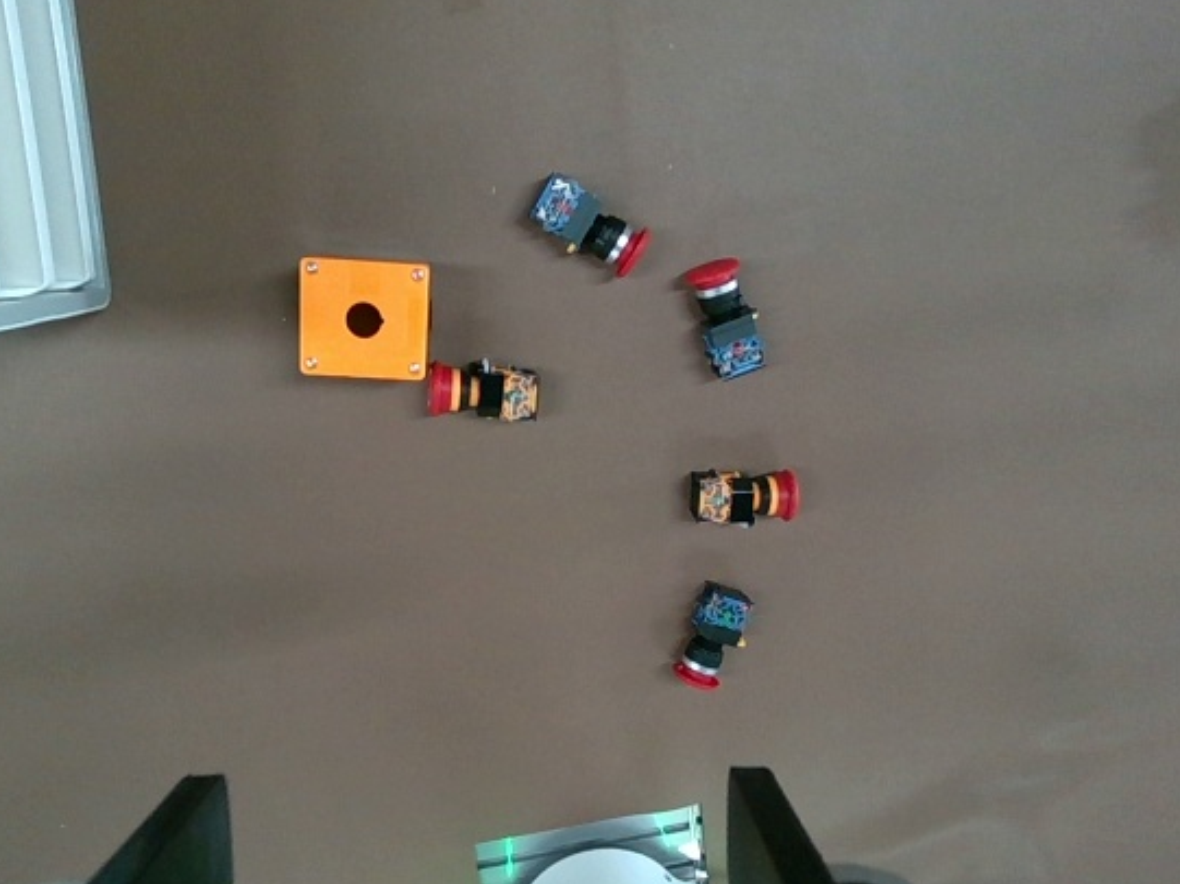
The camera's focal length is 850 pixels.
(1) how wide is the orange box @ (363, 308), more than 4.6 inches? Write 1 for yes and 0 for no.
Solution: 0
